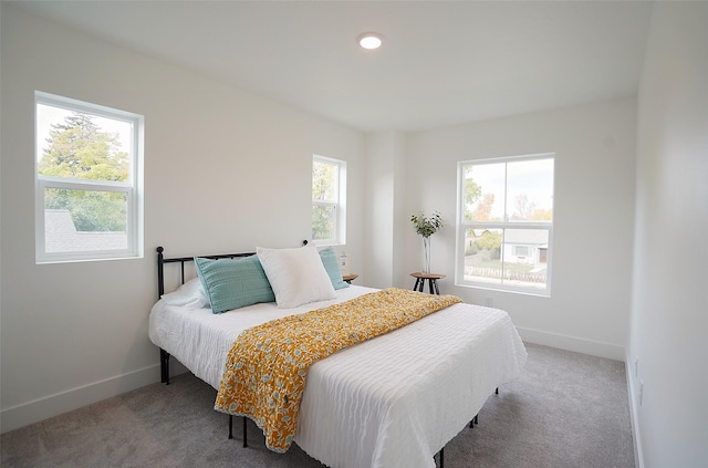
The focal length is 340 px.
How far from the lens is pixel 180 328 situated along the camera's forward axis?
2.38 metres

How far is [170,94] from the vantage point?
109 inches

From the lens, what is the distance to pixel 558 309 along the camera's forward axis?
3709 mm

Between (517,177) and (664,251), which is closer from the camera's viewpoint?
(664,251)

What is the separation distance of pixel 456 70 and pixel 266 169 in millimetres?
1994

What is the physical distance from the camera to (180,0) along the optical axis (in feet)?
6.43

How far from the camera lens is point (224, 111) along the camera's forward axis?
313cm

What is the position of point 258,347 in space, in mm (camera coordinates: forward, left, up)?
(1792, 498, -593)

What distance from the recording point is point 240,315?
2.38m

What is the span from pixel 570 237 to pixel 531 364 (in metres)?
1.41

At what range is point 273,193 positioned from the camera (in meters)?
3.61

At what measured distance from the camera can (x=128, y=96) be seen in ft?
8.36

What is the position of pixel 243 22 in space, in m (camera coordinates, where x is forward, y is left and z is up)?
(2.17, 0.69, 1.33)

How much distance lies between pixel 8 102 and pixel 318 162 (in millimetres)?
2781

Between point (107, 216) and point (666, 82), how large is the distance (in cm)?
341

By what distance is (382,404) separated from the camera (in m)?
1.35

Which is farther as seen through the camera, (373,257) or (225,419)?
(373,257)

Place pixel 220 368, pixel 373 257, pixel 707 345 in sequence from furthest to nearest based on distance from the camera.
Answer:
1. pixel 373 257
2. pixel 220 368
3. pixel 707 345

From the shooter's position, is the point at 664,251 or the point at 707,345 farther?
the point at 664,251

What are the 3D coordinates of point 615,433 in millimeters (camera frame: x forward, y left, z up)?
(2162, -1644, -1251)

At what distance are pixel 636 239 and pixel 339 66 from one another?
2812mm

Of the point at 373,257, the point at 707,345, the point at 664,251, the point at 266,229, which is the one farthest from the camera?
the point at 373,257

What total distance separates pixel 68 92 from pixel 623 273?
485 cm
